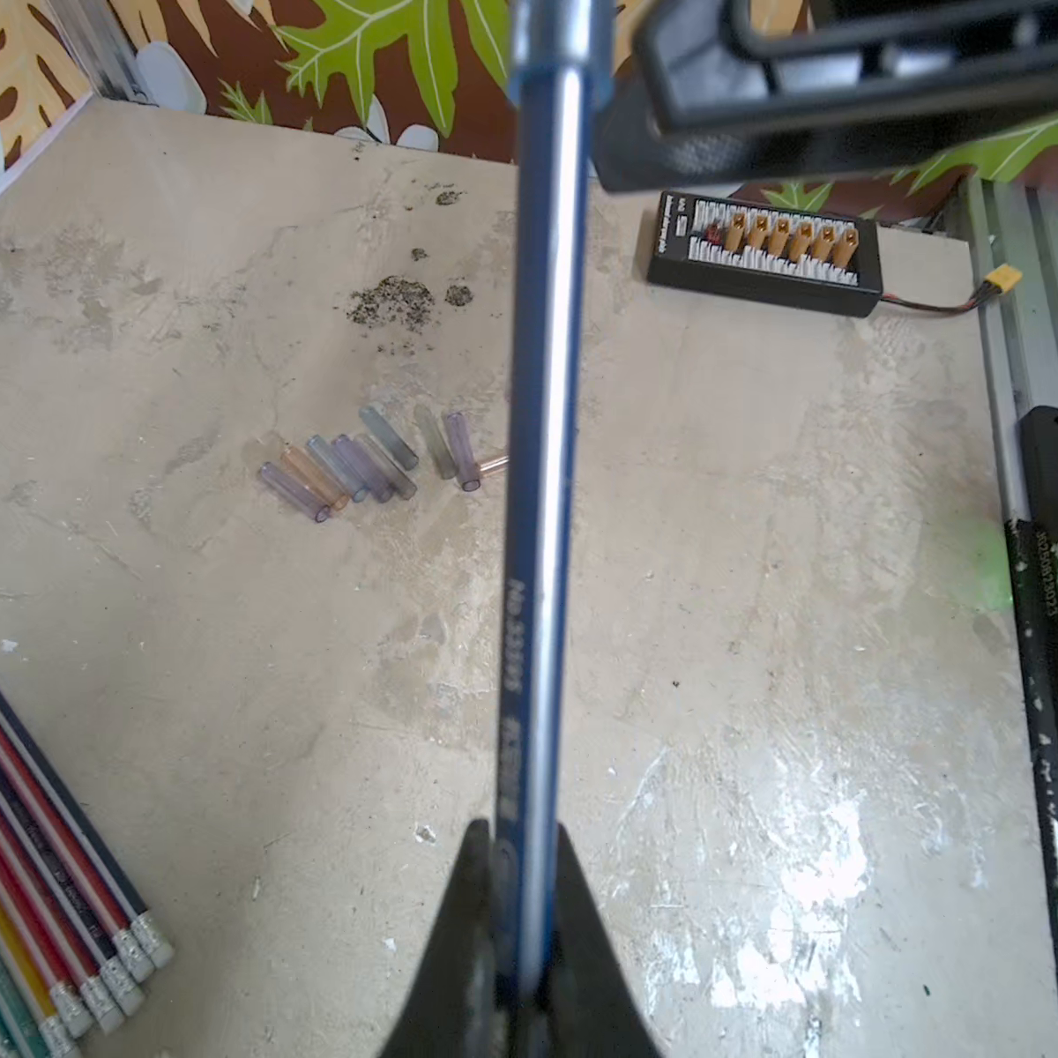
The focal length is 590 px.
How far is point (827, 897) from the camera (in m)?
0.241
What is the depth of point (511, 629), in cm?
6.2
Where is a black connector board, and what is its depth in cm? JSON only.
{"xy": [714, 236], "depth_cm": 38.9}
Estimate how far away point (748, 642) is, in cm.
28.8
